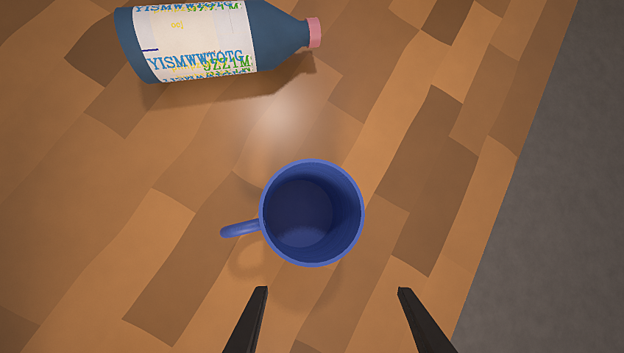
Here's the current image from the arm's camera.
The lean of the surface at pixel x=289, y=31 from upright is 49°.
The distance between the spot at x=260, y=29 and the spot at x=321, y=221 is 21 centimeters.
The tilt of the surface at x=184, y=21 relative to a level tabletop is 8°.
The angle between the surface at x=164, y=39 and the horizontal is 31°.
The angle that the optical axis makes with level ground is 77°.
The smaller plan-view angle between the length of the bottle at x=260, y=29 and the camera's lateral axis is 13°.
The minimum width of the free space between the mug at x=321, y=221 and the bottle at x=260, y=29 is 13 centimeters.
